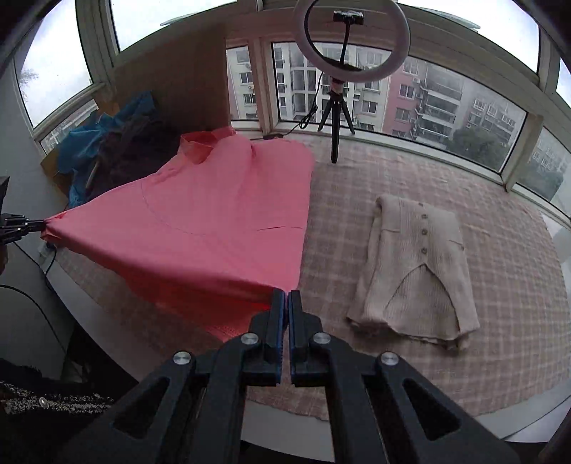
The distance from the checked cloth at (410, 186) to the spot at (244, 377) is 57 cm.
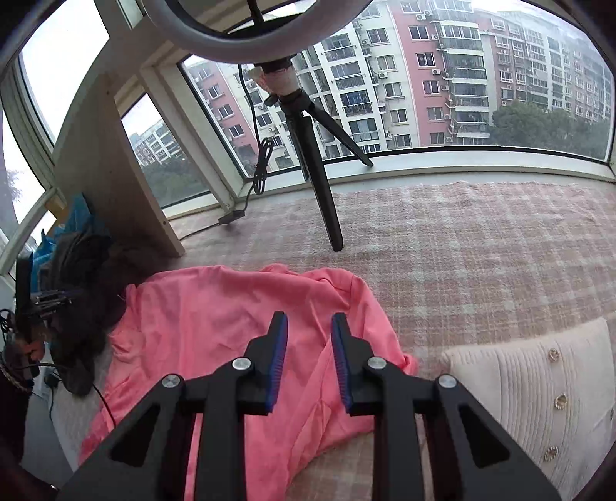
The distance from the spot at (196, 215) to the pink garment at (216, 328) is 32 cm.
